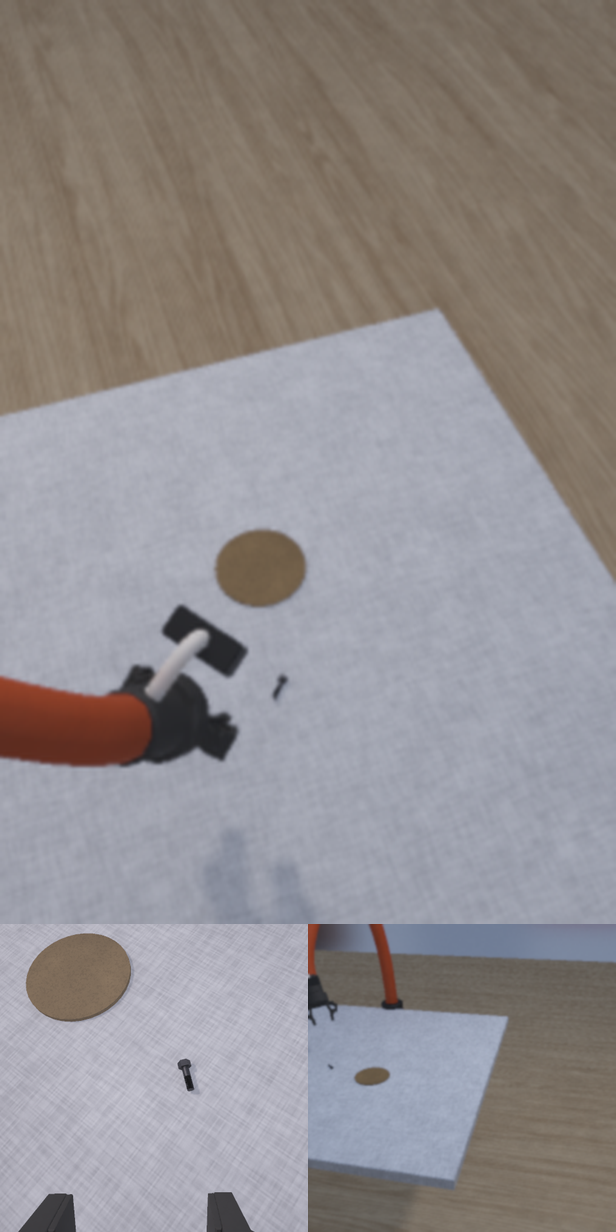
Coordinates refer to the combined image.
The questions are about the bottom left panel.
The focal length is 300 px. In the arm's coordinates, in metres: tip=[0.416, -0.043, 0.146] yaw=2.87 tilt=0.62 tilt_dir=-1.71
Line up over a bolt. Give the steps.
Bolt: at (186, 1073)
Going straight down, the gripper lands at: (169, 1206)
Gap right in the image ≈ 0.014 m
Gap up in the image ≈ 0.098 m
Image right, in the arm's axes = (cos(yaw), sin(yaw)) = (cos(2.87), sin(2.87)) = (-0.963, 0.268)
Image up, in the arm's axes = (-sin(yaw), cos(yaw)) = (-0.268, -0.963)
Move = gap right * image right + gap up * image up = 0.014 * (-0.963, 0.268) + 0.098 * (-0.268, -0.963) = (-0.040, -0.091) m
Goal = tip + move = (0.416, -0.043) + (-0.040, -0.091) = (0.376, -0.134) m
Distance to move = sqrt((-0.040)^2 + (-0.091)^2) = 0.099 m
Lined up before the move (within 0.02 m)? 0.099 >= 0.02, so no
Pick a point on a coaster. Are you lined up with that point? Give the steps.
Coaster: at (78, 977)
Going straight down, the gripper lands at: (169, 1206)
Gap right in the image ≈ -0.087 m
Gap up in the image ≈ 0.203 m
Image right, in the arm's axes = (cos(yaw), sin(yaw)) = (cos(2.87), sin(2.87)) = (-0.963, 0.268)
Image up, in the arm's axes = (-sin(yaw), cos(yaw)) = (-0.268, -0.963)
Move = gap right * image right + gap up * image up = -0.087 * (-0.963, 0.268) + 0.203 * (-0.268, -0.963) = (0.029, -0.219) m
Goal = tip + move = (0.416, -0.043) + (0.029, -0.219) = (0.445, -0.262) m
Distance to move = sqrt(0.029^2 + (-0.219)^2) = 0.221 m
Lined up (within 0.02 m)? 0.221 >= 0.02, so no
